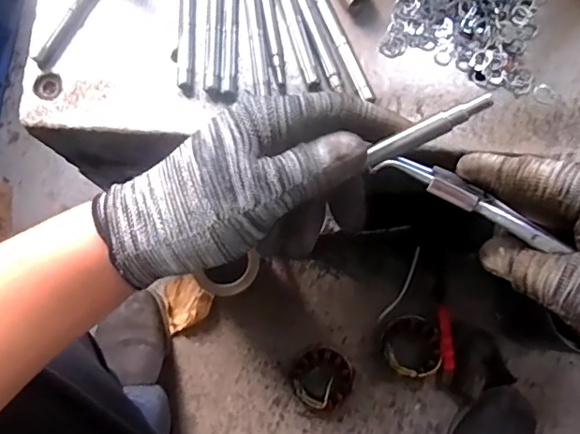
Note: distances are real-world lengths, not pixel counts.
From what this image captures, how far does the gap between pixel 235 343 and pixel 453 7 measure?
1.839 ft

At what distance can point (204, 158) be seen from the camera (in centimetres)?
26.6

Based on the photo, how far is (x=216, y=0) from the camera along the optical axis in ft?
1.356

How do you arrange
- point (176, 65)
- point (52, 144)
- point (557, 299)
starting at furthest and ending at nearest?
point (52, 144), point (176, 65), point (557, 299)

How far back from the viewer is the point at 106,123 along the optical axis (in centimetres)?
40.5

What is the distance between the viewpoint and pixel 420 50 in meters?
0.412

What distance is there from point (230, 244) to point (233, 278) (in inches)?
16.61

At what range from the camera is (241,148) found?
267 millimetres

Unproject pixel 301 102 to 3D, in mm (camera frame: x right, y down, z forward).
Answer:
(6, -59, 280)

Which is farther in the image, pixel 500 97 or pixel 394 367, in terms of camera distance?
pixel 394 367

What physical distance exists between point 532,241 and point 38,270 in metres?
0.246

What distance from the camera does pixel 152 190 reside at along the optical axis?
274 mm

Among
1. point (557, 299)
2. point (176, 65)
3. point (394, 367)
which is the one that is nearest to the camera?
point (557, 299)

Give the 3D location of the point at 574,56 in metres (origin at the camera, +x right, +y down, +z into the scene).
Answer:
(0.215, -0.122, 0.413)

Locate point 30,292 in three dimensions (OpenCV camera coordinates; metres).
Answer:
(-0.130, 0.038, 0.272)

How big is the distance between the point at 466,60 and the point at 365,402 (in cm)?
54.0

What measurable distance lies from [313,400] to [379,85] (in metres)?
0.490

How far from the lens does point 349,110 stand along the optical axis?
282mm

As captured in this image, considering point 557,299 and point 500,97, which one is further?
point 500,97

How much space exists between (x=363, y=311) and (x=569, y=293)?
571mm

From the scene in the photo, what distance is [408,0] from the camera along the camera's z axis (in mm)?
414

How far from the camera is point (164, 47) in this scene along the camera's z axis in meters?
0.412
